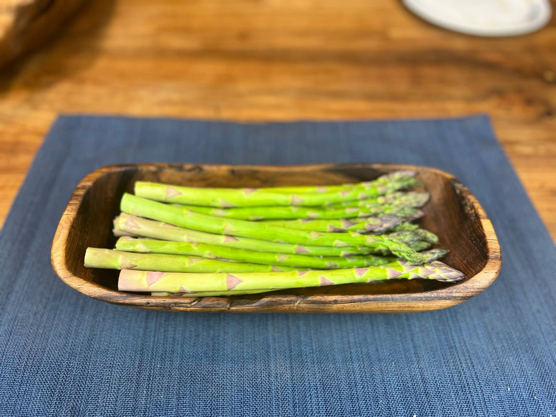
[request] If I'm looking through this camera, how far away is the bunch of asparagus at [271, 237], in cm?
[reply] 31.0 centimeters
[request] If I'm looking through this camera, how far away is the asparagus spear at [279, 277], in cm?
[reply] 29.0 centimeters
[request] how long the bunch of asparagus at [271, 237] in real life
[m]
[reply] 0.224 meters
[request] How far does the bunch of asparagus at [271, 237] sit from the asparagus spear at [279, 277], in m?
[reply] 0.031 meters
